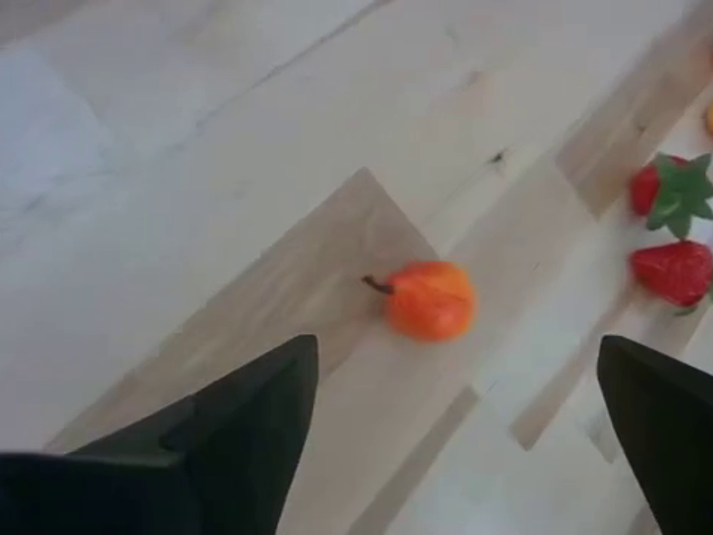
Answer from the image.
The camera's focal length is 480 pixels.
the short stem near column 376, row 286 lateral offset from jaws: 26 mm to the left
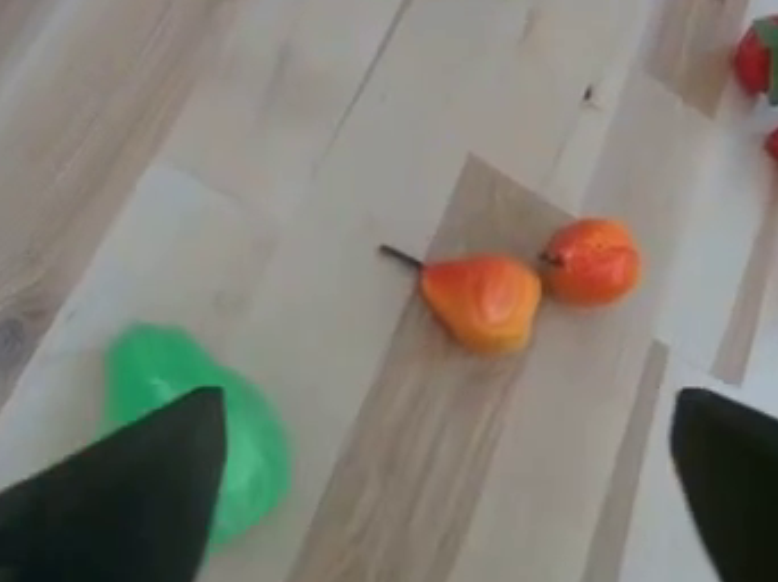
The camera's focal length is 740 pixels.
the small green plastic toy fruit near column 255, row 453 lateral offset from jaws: 46 mm to the left
